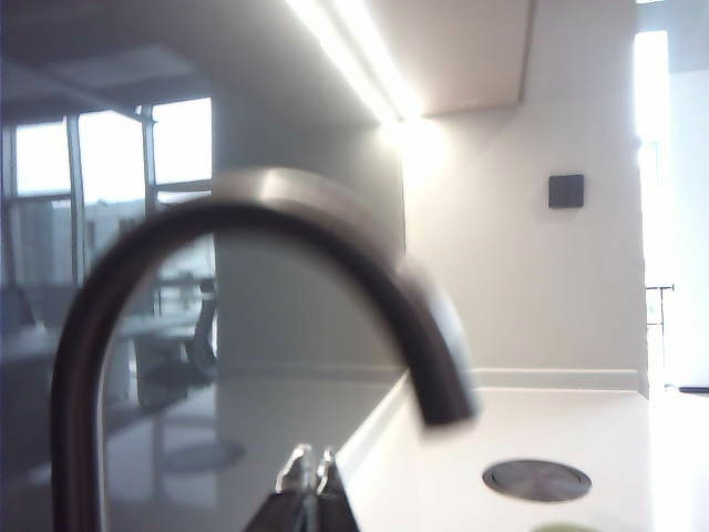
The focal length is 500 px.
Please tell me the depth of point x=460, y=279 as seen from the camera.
1.4 m
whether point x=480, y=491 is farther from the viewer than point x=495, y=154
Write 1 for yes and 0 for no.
0
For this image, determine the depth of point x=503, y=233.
1.3 m
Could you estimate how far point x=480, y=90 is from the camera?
1.2 m
